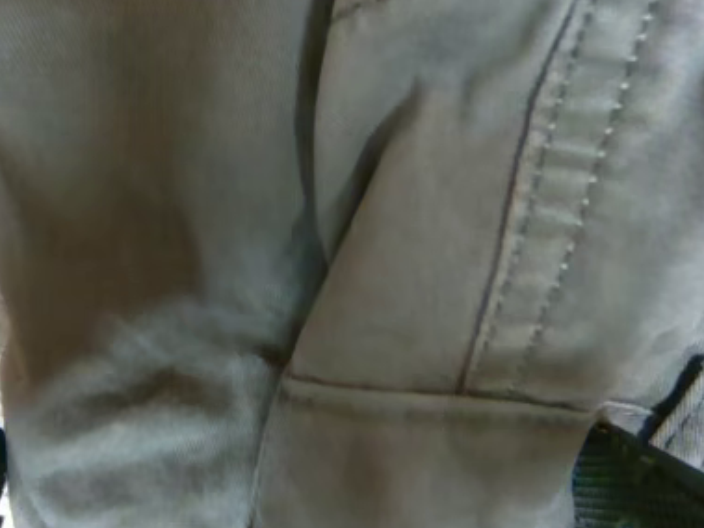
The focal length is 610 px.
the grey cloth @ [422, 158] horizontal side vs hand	right
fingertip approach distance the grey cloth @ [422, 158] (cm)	0.7
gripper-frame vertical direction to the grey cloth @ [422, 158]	up
